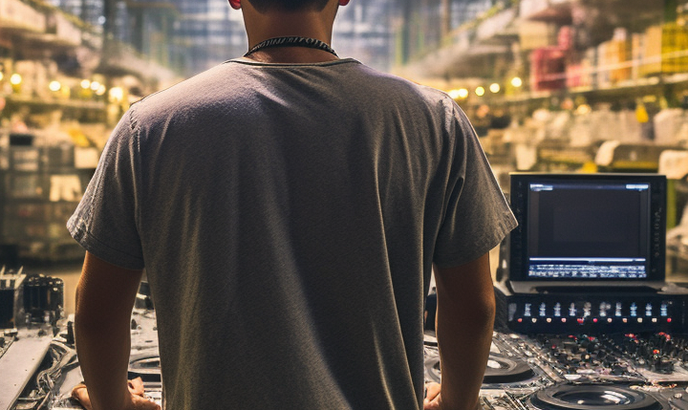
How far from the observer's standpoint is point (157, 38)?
1204 inches

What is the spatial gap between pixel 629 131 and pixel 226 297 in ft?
27.1

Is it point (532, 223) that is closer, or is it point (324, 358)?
point (324, 358)

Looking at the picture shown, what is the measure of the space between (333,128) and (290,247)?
0.17 metres

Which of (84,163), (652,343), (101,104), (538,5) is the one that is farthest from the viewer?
(101,104)

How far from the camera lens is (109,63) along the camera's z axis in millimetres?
16484

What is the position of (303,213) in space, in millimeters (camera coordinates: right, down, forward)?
(-55, 11, 1157)

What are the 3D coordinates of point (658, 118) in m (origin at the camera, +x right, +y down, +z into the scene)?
(3.01, -0.84, 8.45)

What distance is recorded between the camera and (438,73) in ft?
68.0

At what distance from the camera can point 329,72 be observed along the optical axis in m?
1.18

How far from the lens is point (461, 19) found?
76.4 ft

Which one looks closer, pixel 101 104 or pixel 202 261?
pixel 202 261

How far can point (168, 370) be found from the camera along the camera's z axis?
124cm

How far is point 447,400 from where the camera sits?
1.72 m

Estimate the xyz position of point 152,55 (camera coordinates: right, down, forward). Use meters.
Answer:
(-6.65, -5.17, 29.31)

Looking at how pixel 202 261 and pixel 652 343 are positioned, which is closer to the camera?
pixel 202 261

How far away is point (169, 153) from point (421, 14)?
25.9m

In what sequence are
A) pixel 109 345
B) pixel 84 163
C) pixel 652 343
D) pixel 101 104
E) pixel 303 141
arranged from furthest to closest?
1. pixel 101 104
2. pixel 84 163
3. pixel 652 343
4. pixel 109 345
5. pixel 303 141

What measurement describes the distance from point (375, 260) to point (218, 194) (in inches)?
9.0

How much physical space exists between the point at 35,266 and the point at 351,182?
7.96 metres

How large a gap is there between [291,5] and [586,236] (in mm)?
1766

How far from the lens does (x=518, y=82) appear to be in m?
13.4

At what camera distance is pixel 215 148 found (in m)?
1.14
